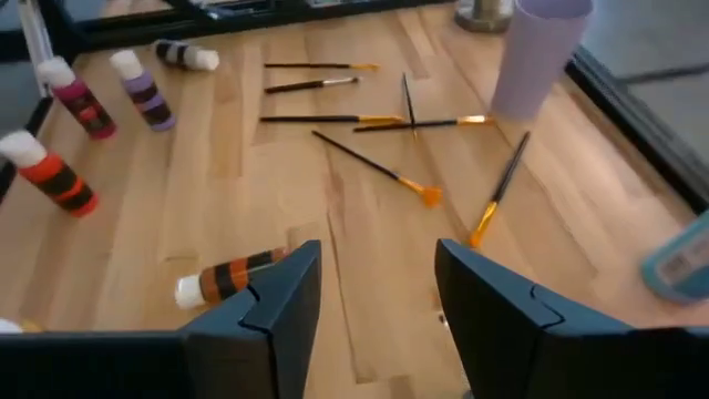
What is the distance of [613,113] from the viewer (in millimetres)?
436

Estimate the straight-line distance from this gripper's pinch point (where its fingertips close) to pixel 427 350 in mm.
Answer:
219

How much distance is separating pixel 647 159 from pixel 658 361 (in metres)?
0.470

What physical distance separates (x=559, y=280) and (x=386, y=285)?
0.514 ft

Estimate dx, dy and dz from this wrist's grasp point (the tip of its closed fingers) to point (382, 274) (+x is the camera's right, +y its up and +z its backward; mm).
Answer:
(18, -55, -226)

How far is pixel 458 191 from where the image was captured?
0.388 m

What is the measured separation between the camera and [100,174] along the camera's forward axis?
0.428m

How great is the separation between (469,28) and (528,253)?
1.307ft

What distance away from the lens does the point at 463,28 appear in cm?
58.1

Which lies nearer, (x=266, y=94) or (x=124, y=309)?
(x=124, y=309)

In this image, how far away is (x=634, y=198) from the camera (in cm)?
37.0

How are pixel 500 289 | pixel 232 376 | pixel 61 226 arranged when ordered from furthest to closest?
1. pixel 61 226
2. pixel 500 289
3. pixel 232 376

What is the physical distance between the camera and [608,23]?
2.108 m

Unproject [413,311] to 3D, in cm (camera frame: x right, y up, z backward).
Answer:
(5.3, -10.1, -31.2)

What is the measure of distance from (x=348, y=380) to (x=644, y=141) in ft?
1.346

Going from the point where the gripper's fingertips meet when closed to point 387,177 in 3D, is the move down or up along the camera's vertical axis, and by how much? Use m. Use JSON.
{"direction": "up", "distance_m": 0.038}

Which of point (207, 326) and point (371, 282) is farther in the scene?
point (371, 282)

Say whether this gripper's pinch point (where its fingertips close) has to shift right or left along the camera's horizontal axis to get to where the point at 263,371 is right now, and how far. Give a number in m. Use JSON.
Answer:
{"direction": "left", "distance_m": 0.025}

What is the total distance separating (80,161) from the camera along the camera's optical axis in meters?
0.442

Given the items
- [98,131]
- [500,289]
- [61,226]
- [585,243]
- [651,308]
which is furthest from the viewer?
[98,131]

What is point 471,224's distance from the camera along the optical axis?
0.362 m

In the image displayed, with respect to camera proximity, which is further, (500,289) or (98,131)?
(98,131)

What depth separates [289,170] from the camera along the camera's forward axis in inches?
16.42

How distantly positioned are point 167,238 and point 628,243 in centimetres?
45.5

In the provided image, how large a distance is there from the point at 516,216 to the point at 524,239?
2.7 cm

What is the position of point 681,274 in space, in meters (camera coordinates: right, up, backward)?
(0.261, -0.062, -0.282)

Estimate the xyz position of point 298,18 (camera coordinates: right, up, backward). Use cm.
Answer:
(-9.2, 30.3, -61.4)
